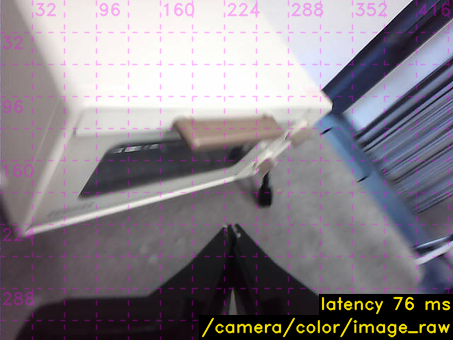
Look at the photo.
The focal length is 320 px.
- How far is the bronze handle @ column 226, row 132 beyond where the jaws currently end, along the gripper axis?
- 17 cm
